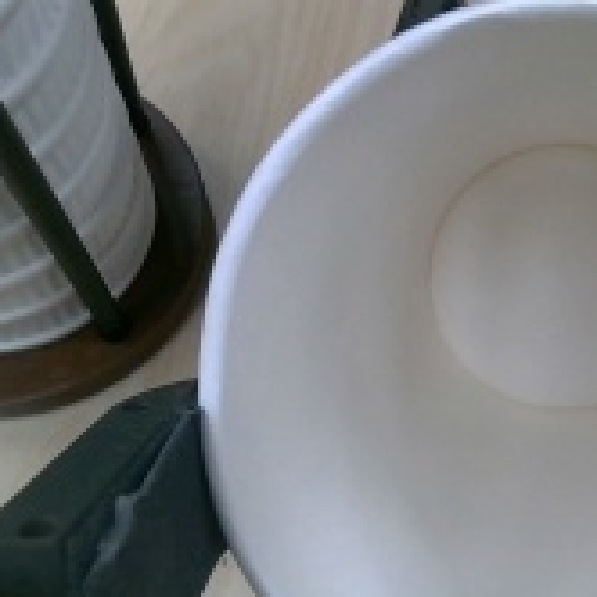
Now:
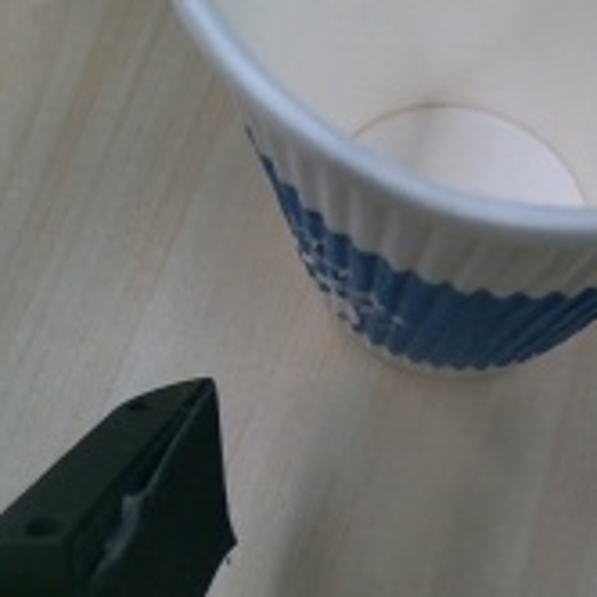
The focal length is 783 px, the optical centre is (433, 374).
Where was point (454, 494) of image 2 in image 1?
out of view
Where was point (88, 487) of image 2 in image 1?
on the gripper
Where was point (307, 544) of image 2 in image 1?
out of view
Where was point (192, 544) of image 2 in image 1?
on the gripper
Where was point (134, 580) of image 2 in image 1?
on the gripper
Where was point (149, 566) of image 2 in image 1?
on the gripper
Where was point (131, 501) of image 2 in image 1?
on the gripper
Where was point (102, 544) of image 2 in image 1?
on the gripper
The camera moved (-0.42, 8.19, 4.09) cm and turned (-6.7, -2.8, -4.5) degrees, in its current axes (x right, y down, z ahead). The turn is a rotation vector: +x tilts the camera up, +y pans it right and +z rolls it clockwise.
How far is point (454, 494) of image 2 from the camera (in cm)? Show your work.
In image 1: out of view, so can't triangulate
Estimated depth ≈ 14.6 cm
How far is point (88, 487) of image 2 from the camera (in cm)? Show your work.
In image 1: it moves with the camera, so can't triangulate
Estimated depth ≈ 7.0 cm
